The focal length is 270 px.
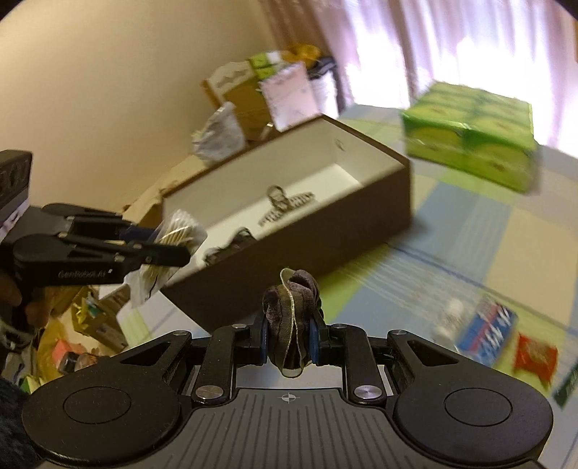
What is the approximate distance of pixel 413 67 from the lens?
43.47 inches

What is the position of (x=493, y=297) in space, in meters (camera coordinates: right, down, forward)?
(0.257, 0.061, 0.256)

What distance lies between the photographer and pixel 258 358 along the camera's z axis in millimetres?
88

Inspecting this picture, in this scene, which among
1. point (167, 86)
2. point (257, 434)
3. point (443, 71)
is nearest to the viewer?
point (257, 434)

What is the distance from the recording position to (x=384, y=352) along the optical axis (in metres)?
0.08

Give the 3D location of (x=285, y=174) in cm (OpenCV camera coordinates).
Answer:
(0.2, -14.1, 50.6)

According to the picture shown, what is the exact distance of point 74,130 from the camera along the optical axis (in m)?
1.10

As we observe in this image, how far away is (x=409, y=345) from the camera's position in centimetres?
7.8

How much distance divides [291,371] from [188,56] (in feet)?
6.27

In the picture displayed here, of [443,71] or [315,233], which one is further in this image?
[443,71]

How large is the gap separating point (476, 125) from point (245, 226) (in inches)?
17.74

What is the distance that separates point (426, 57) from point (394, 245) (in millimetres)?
1334

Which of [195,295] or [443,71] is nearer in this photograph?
[195,295]

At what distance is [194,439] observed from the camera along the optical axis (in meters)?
0.04

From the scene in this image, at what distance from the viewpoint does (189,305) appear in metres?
0.30

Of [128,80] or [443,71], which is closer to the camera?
[443,71]

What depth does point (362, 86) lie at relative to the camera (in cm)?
141.3

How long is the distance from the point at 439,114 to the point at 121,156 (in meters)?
1.66

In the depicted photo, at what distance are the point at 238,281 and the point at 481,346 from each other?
277 millimetres

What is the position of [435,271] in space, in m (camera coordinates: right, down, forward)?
(0.195, 0.031, 0.313)

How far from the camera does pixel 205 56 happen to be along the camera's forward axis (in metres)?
1.43

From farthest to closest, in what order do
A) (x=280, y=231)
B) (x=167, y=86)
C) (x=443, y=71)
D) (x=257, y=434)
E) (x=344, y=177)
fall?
(x=167, y=86) → (x=443, y=71) → (x=344, y=177) → (x=280, y=231) → (x=257, y=434)

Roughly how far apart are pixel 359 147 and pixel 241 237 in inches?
9.40
